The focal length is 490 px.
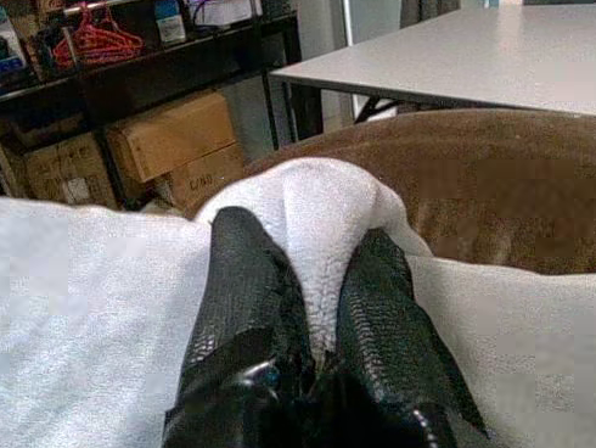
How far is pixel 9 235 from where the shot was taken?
113 mm

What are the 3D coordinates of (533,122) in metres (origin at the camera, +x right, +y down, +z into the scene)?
(0.271, -0.118, 0.584)

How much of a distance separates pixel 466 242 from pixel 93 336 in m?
0.524

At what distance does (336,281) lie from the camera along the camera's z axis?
0.072 m

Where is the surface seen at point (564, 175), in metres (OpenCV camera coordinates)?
(0.270, -0.049, 0.520)

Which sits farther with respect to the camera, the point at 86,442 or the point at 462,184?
the point at 462,184

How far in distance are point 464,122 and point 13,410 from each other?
2.012 ft

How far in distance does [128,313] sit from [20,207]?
47 millimetres

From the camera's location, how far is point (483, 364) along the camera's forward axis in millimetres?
96

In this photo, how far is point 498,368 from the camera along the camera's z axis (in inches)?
3.75

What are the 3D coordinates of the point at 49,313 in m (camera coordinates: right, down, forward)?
(-0.053, 0.019, 0.104)

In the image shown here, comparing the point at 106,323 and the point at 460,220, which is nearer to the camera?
the point at 106,323

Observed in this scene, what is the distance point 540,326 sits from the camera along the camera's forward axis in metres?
0.100

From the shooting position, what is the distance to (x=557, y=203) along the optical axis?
51.3cm

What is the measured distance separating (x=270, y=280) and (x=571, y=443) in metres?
0.061

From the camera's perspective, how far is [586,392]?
0.309 feet

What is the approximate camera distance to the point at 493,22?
110.5cm

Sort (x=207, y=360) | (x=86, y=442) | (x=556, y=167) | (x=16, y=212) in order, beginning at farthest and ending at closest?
(x=556, y=167) > (x=16, y=212) > (x=86, y=442) > (x=207, y=360)

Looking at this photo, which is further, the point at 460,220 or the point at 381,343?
the point at 460,220

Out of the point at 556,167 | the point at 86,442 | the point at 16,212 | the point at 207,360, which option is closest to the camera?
the point at 207,360

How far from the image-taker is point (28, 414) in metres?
0.098

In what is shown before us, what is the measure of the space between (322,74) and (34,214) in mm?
895

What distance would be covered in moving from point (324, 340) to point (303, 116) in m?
1.019
